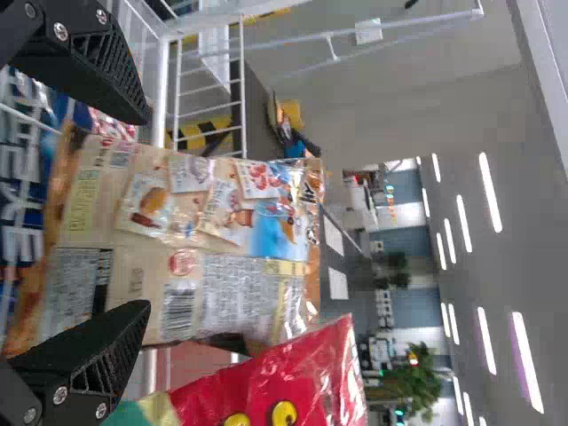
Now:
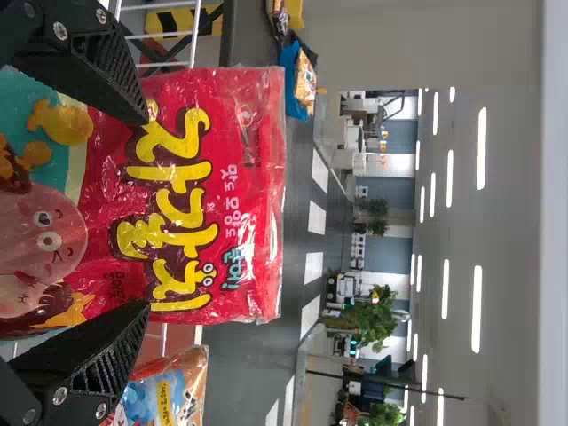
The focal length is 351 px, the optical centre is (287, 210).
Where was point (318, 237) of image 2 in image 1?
[342, 303]
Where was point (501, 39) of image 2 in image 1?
[490, 106]
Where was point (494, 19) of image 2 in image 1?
[480, 92]
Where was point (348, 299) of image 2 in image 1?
[385, 364]
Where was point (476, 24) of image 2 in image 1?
[463, 98]
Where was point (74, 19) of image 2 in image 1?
on the gripper
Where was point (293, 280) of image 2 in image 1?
hidden
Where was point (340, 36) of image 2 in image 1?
[338, 126]
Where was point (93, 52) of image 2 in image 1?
on the gripper
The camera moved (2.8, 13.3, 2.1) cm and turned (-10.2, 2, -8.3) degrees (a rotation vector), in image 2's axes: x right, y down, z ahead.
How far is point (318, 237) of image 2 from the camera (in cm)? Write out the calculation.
In image 1: (342, 303)
Lens distortion: small
Without the rotation = (342, 303) rotated by (10.2, -2, 8.3) degrees = (319, 244)
Shift in y = 244 - 237 = 7 px, too small to triangulate
Depth ≈ 660.7 cm
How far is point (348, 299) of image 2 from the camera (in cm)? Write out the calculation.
In image 1: (385, 364)
Lens distortion: small
Without the rotation = (385, 364) rotated by (10.2, -2, 8.3) degrees = (349, 304)
Shift in y = 304 - 299 = 5 px, too small to triangulate
Depth ≈ 799.7 cm
